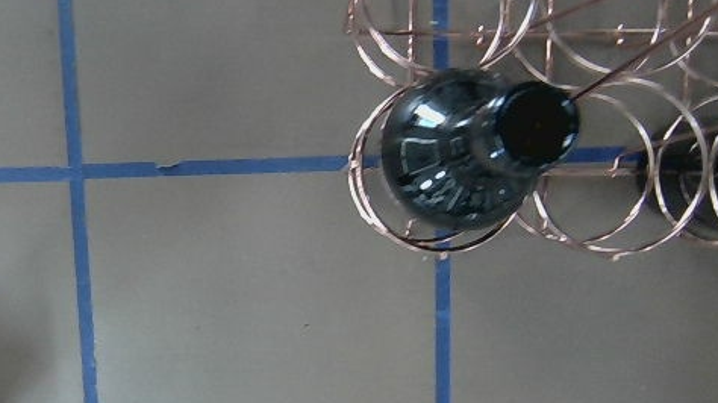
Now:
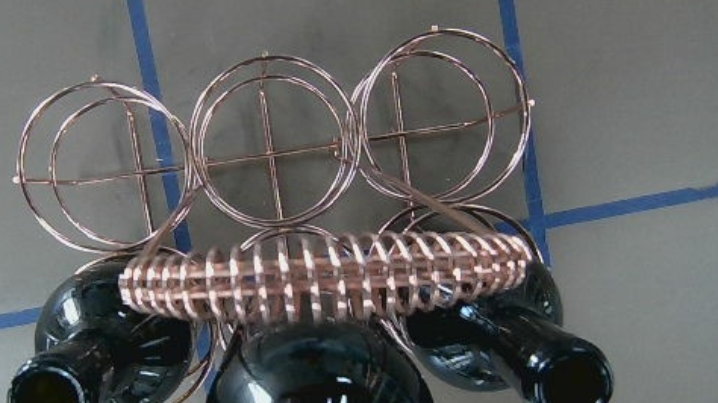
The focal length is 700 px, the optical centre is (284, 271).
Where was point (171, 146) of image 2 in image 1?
[448, 10]
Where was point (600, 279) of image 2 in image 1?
out of view
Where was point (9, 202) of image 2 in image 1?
[274, 44]
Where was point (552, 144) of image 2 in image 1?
out of view
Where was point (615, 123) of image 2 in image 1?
out of view
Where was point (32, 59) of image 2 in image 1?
out of view
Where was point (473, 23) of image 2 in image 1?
out of view
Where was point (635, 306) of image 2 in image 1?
out of view
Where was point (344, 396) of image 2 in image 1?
out of view
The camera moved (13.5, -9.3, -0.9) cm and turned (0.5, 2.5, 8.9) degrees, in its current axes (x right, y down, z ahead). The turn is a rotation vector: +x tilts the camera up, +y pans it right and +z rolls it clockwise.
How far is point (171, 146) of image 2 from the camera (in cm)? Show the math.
Same point in image 1: (448, 10)
Lens distortion: small
Corrected for the turn = (448, 10) rotated by (-0.5, -2.5, -8.9) degrees = (374, -1)
Parallax in x = 374 − 171 = 203 px
Pixels from centre = 374 − 284 = 90 px
Depth = (focal length × move right − pixels from centre × move ahead) / parallax = (700 × 13.5 − 90 × (-0.9)) / 203 = (9450 − (-81)) / 203 = 9531 / 203 = 47.0 cm
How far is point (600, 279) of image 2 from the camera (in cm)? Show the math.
Same point in image 1: out of view, so can't triangulate
Estimated depth ≈ 48.0 cm
